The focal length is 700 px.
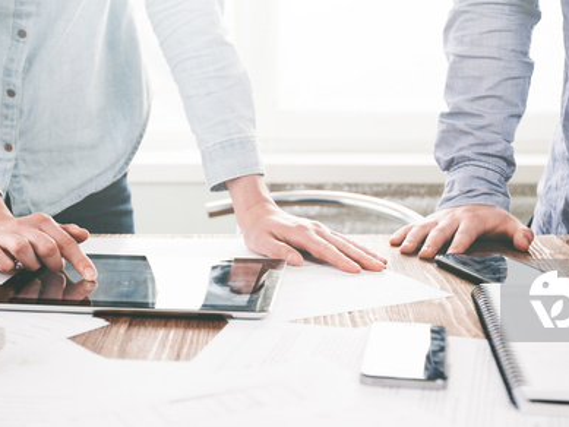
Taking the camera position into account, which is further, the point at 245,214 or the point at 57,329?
the point at 245,214

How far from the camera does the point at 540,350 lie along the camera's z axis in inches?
22.0

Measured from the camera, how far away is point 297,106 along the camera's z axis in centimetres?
226

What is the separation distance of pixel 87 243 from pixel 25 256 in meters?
0.20

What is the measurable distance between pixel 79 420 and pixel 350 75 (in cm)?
188

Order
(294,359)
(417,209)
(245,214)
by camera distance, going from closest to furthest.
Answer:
(294,359)
(245,214)
(417,209)

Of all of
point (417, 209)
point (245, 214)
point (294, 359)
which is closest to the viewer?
point (294, 359)

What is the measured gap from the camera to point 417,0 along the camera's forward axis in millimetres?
2174

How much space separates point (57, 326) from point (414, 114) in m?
1.75

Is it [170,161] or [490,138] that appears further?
[170,161]

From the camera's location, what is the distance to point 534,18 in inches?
47.2

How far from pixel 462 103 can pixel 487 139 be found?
0.07 meters

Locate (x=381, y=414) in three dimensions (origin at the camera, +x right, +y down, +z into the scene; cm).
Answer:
(7, 14, 49)

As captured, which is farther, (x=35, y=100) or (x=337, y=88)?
(x=337, y=88)

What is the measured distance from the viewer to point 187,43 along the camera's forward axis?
3.62ft

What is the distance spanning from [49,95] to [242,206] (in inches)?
15.9

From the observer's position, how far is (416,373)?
54cm

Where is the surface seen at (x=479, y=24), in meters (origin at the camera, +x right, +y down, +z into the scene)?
(0.32, -0.32, 1.17)

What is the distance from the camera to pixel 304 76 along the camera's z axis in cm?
222

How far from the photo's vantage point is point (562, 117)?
1155 millimetres

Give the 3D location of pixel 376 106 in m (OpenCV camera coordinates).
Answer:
(0.30, -0.35, 2.25)

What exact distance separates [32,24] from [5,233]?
431mm

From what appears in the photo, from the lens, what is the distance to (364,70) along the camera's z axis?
2.22m
